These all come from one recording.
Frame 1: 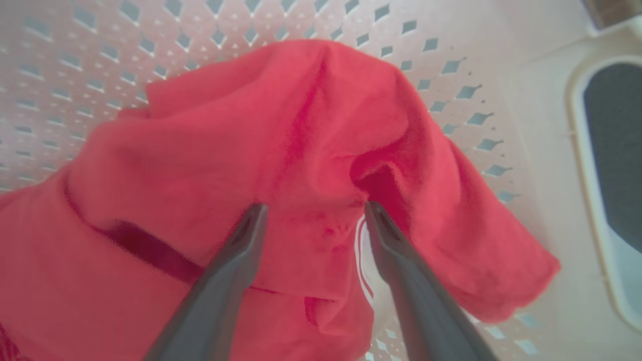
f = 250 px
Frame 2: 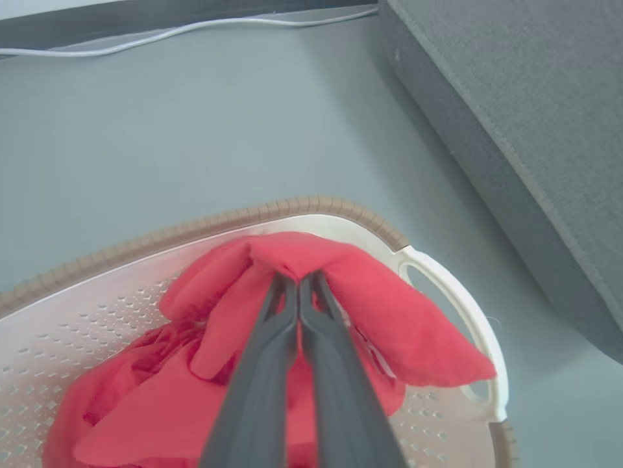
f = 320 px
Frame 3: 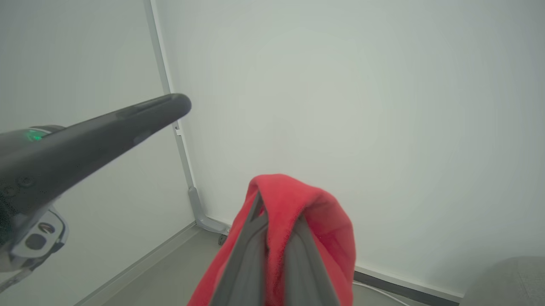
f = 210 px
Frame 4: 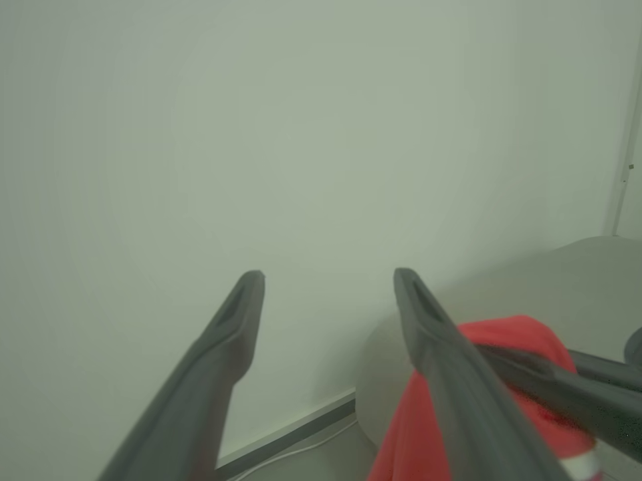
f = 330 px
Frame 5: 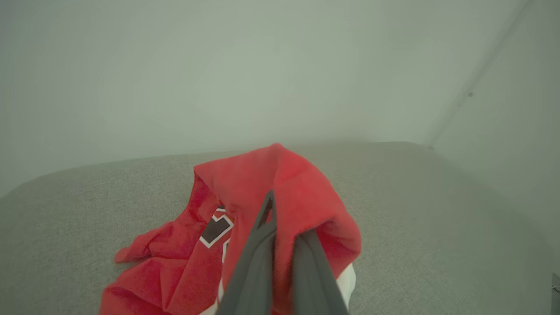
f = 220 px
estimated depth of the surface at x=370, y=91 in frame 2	471 mm
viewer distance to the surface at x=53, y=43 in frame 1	86 mm
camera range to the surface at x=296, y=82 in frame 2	493 mm
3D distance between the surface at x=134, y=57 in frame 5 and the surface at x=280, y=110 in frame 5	287 mm
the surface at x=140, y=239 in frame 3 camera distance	797 mm
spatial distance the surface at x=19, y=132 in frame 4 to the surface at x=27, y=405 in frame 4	389 mm
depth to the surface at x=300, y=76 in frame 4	576 mm
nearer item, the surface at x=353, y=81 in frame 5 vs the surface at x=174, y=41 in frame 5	the surface at x=174, y=41 in frame 5
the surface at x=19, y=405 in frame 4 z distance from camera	467 mm
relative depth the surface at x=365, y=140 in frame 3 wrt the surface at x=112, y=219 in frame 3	-161 mm
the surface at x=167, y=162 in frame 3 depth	844 mm
